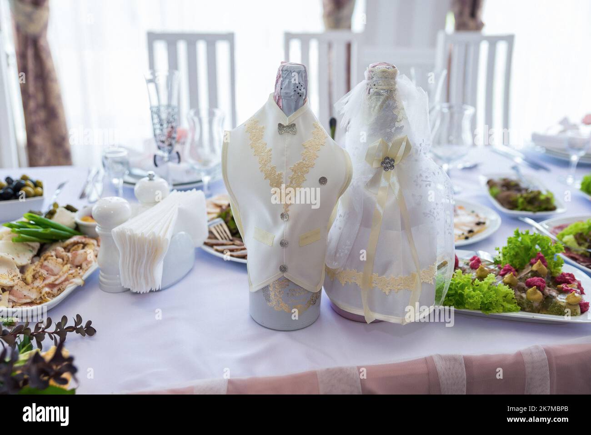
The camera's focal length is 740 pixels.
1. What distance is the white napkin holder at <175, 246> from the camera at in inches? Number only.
38.7
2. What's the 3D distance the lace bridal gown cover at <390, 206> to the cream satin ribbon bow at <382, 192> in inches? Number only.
0.7
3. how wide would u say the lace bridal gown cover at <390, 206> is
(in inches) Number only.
5.3
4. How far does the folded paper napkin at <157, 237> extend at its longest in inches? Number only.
6.0
